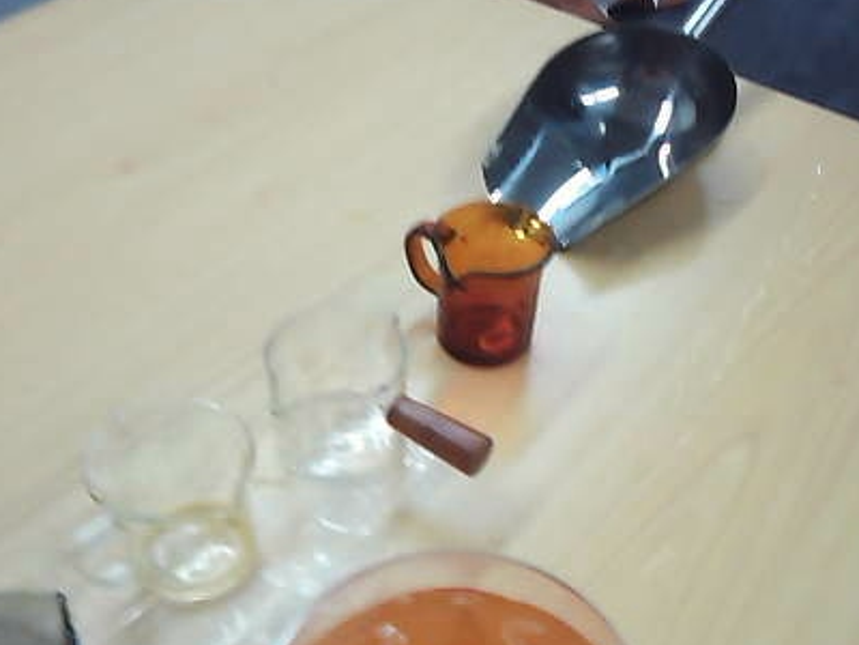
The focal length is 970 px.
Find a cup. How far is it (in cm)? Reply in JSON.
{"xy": [479, 256], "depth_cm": 47.0}
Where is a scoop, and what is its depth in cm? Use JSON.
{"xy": [623, 110], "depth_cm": 61.1}
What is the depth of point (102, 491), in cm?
41.6
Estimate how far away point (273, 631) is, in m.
0.387
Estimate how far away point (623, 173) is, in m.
0.584
